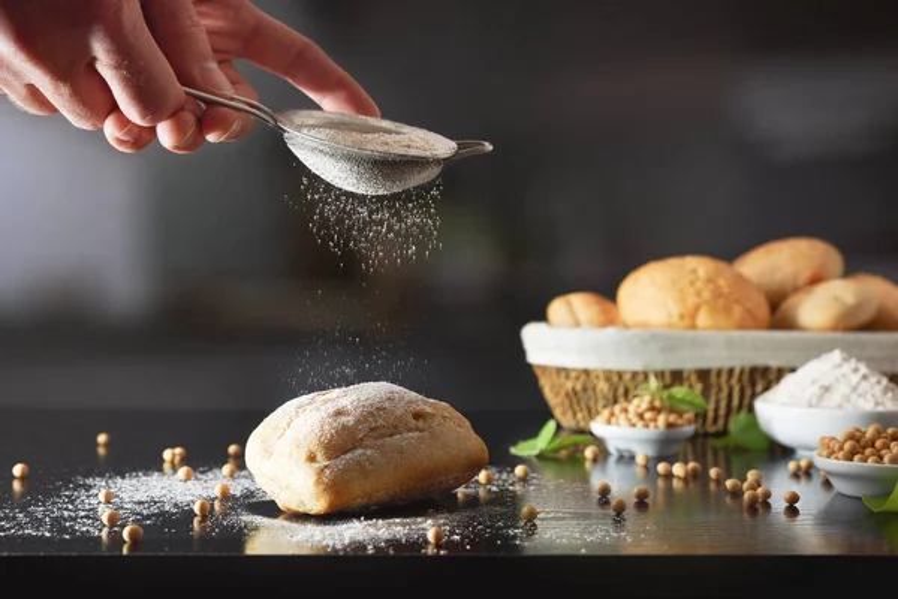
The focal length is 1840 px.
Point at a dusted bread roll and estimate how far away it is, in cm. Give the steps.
Location: (361, 448)
Edges: (244, 457), (481, 442)
Apparent size = √((481 − 244)² + (457 − 442)²) = 237 px
Physical size ≈ 10.2 cm
Distance = focal length × physical size / apparent size = 1840 × 10.2 / 237 = 79.2 cm
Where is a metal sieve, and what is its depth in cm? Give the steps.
Location: (352, 150)
Edges: (184, 90), (490, 150)
Apparent size = √((490 − 184)² + (150 − 90)²) = 312 px
Physical size ≈ 14.4 cm
Distance = focal length × physical size / apparent size = 1840 × 14.4 / 312 = 84.9 cm
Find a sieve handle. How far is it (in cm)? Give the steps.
Location: (240, 107)
Edges: (183, 86), (288, 131)
Apparent size = √((288 − 183)² + (131 − 86)²) = 114 px
Physical size ≈ 5.1 cm
Distance = focal length × physical size / apparent size = 1840 × 5.1 / 114 = 82.3 cm
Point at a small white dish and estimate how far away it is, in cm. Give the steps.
Location: (642, 439)
Edges: (593, 433), (690, 436)
Apparent size = √((690 − 593)² + (436 − 433)²) = 97 px
Physical size ≈ 5.0 cm
Distance = focal length × physical size / apparent size = 1840 × 5.0 / 97 = 94.8 cm
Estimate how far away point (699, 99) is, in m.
1.274
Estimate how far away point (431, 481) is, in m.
0.805
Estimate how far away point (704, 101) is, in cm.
127.4
